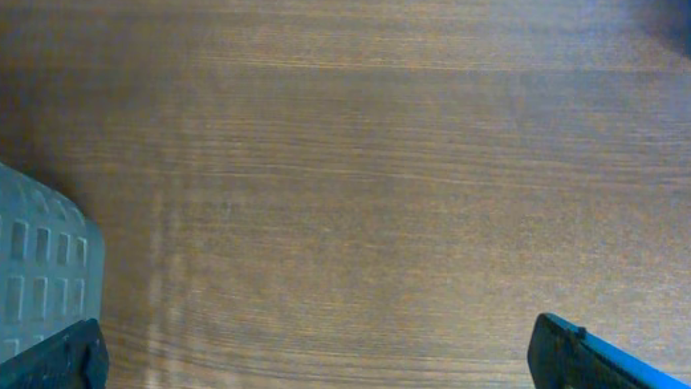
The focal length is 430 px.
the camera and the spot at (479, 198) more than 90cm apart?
No.
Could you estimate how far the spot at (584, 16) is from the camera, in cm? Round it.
40
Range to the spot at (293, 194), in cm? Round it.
38
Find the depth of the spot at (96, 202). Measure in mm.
386
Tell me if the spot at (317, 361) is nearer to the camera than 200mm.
No.
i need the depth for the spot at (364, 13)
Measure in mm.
413
